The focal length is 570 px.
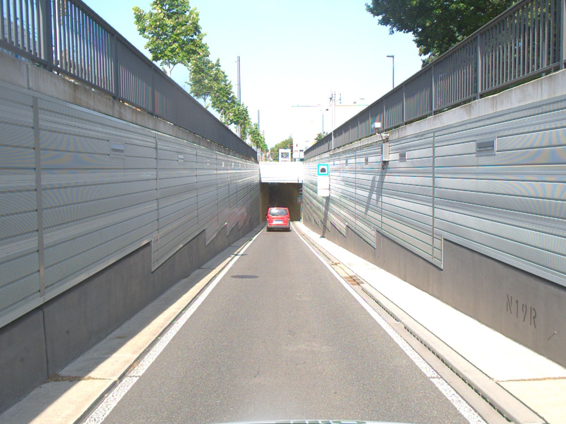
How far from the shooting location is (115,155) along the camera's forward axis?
23.9 ft

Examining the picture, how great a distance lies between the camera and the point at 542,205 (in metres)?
6.02

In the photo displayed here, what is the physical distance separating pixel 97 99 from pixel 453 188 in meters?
5.52

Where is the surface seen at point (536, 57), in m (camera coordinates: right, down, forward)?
(2.94, -1.70, 6.57)

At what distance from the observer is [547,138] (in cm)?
587

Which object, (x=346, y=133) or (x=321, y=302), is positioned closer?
(x=321, y=302)

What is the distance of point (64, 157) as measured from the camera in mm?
5538

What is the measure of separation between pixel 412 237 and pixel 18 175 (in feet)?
28.9

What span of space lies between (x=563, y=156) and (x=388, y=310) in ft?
13.8

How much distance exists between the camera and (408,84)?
13.0 metres

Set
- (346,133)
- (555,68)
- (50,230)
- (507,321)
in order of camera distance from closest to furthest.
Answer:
(50,230) → (555,68) → (507,321) → (346,133)

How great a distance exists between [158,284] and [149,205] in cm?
148

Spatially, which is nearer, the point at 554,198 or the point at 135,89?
the point at 554,198

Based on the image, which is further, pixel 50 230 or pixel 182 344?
pixel 182 344

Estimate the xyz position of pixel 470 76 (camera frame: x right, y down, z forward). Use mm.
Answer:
(2918, -2014, 8833)

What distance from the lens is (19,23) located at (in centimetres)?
513

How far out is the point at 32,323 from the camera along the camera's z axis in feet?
15.6

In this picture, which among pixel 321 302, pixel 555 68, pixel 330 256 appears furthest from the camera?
pixel 330 256

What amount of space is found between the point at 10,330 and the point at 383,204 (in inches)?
463

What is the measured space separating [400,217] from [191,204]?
16.2ft

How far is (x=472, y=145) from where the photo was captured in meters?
8.11

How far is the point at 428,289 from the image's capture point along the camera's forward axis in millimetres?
10634

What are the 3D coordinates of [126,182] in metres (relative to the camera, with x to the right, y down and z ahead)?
(-2.12, -0.38, 7.74)
